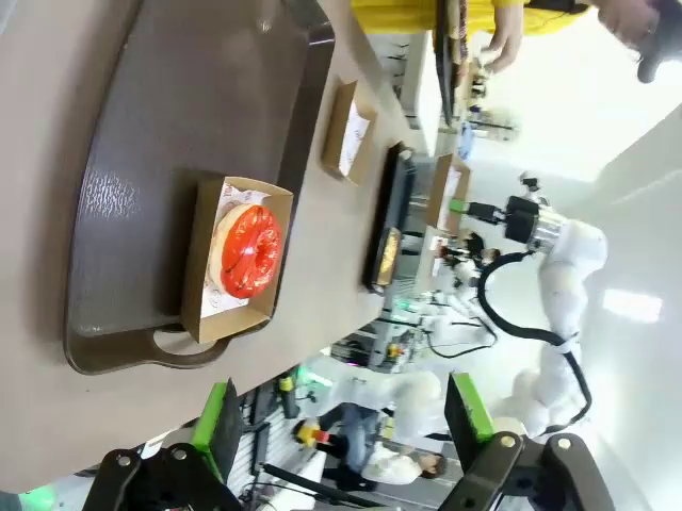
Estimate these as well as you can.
Answer this for the image: point x=38, y=414 closer to the camera than point x=572, y=203? Reply YES or NO.
Answer:
YES
Answer this for the image: point x=390, y=97 closer to the camera than point x=58, y=170? Reply YES or NO.
Answer:
NO
Answer this for the image: point x=310, y=397 closer to the camera than point x=545, y=48? Reply YES or NO.
Answer:
YES
camera to point x=70, y=138 distance pls
[centimeters] Digits only.
Answer:
18.9
